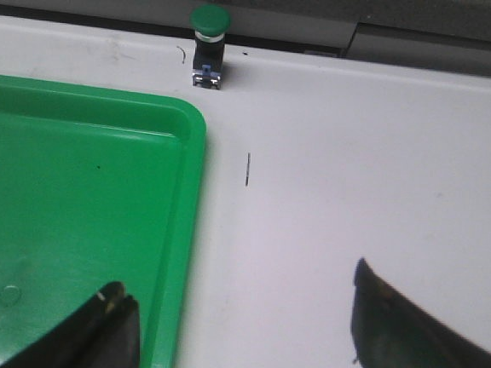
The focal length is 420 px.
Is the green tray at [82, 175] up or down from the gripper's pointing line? down
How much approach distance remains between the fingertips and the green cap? 12.7 in
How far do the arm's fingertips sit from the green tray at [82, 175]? 11.9 in
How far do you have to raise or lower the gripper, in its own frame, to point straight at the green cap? 3.4 in up
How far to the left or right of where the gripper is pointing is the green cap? 1.1 in left
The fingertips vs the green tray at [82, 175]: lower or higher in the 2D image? lower
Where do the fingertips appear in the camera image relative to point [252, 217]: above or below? below
